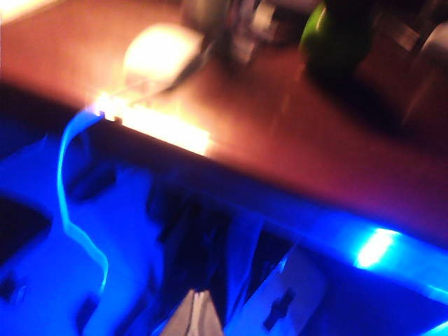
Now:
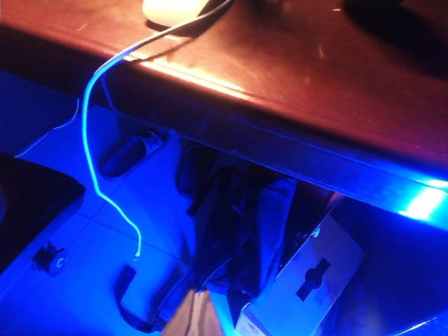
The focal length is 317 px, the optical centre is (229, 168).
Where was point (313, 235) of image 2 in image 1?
[280, 265]
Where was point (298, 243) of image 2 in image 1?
[266, 272]
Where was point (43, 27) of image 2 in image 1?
[27, 74]
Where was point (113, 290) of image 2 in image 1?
[75, 321]
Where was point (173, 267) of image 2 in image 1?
[140, 296]
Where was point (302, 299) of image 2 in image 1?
[268, 329]
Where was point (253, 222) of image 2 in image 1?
[222, 252]
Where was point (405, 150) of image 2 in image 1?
[352, 203]
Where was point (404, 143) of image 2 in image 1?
[352, 197]
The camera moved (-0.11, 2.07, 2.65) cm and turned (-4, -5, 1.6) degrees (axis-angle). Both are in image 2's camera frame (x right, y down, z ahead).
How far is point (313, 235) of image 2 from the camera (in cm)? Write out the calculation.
Match in image 1: (280, 265)
Lens distortion: small
With the camera's turn undone = (280, 265) rotated by (4, 5, -1.6) degrees = (310, 241)
Parallax in y = 241 - 235 = 6 px, too small to triangulate
Depth ≈ 79.5 cm
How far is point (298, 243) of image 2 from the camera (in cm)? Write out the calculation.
Match in image 1: (266, 272)
Lens distortion: small
With the camera's turn undone = (266, 272) rotated by (4, 5, -1.6) degrees = (296, 248)
Parallax in y = 248 - 243 = 5 px, too small to triangulate
Depth ≈ 75.1 cm
